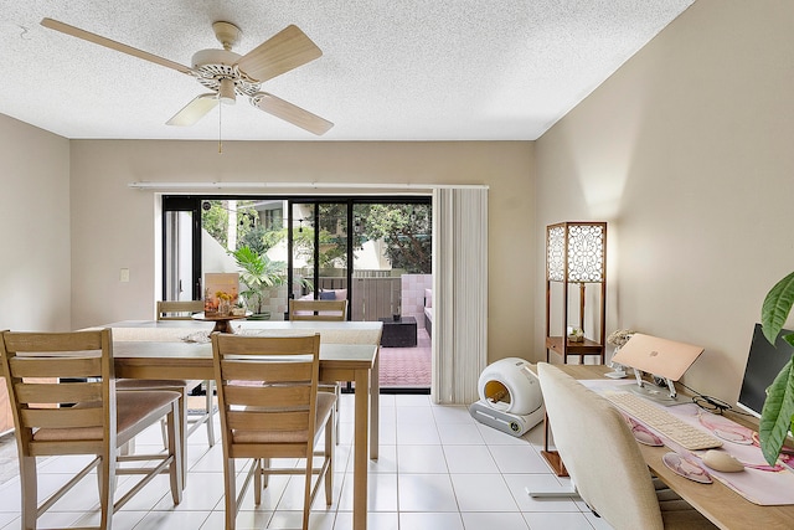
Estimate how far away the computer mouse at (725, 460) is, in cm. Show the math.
Endpoints: (701, 457), (744, 466)
Actual span ≈ 12.5 cm
Span in pixels = √((744 − 701)² + (466 − 457)²) = 44 px
Focal length ≈ 410 px
Distance from the camera = focal length × actual span / span in pixels = 410 × 12.5 / 44 = 116.5 cm
